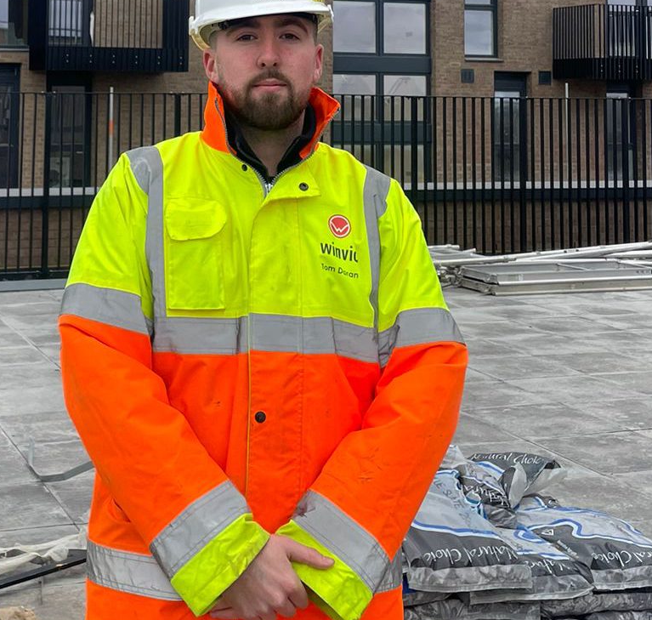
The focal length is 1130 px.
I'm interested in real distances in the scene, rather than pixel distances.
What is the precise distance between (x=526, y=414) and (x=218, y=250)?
6294 mm

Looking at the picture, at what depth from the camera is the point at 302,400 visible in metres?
2.25

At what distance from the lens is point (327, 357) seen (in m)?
2.28

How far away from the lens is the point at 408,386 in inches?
90.2

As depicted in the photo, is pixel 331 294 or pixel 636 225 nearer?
pixel 331 294

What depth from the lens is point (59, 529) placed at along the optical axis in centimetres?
559

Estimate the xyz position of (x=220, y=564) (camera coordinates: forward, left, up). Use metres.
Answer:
(2.06, 0.19, -0.46)

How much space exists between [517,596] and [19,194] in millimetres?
12954

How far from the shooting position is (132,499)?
6.91ft

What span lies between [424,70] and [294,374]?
938 inches

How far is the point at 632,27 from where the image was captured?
25.6 m

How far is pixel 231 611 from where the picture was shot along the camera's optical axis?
212 cm

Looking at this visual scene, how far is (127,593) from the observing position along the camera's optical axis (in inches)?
86.0

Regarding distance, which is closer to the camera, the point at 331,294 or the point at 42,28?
the point at 331,294

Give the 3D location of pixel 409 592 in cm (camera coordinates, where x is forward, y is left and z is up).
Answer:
(374, -26, -90)

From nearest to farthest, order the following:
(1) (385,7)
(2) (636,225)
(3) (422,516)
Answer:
(3) (422,516)
(2) (636,225)
(1) (385,7)

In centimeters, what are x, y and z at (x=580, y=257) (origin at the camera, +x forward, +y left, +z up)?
(1596, -344, 73)

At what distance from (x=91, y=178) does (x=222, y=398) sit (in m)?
16.1

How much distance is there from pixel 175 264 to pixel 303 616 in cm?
72

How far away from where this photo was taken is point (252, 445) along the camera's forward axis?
223cm

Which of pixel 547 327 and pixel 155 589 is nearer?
pixel 155 589

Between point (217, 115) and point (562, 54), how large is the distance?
80.6ft

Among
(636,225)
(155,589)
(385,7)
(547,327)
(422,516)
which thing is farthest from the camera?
(385,7)
